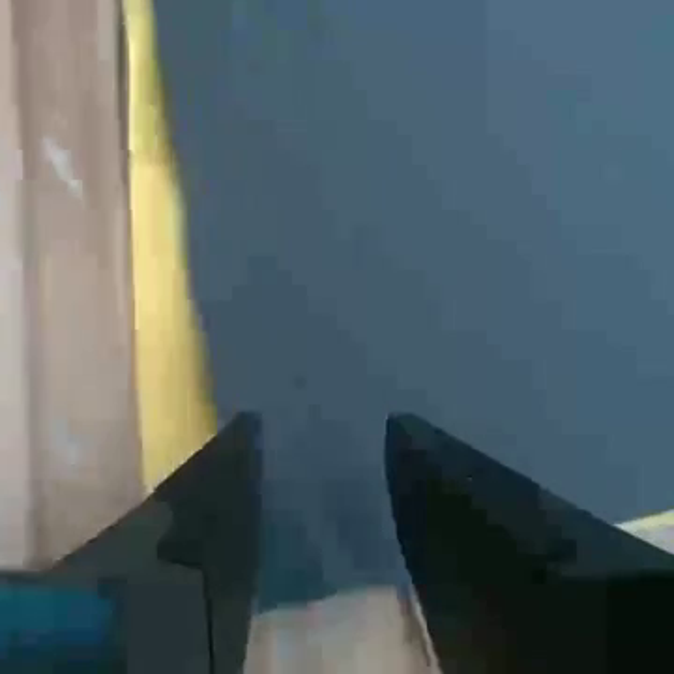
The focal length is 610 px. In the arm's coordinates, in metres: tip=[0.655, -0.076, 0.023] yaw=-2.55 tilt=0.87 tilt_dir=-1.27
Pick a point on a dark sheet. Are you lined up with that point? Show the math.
Dark sheet: at (521, 244)
Going straight down, the gripper lands at: (307, 463)
Gap right in the picture: about 0.055 m
Gap up in the picture: about 0.059 m
Picture right, in the arm's axes = (cos(yaw), sin(yaw)) = (cos(-2.55), sin(-2.55)) = (-0.830, -0.558)
Picture up, in the arm's axes = (-sin(yaw), cos(yaw)) = (0.558, -0.830)
Move = gap right * picture right + gap up * picture up = 0.055 * (-0.830, -0.558) + 0.059 * (0.558, -0.830) = (-0.013, -0.080) m
New position = tip + move = (0.655, -0.076) + (-0.013, -0.080) = (0.642, -0.156) m
Distance to move = sqrt((-0.013)^2 + (-0.080)^2) = 0.081 m
Lined up (within 0.02 m)? 0.081 >= 0.02, so no
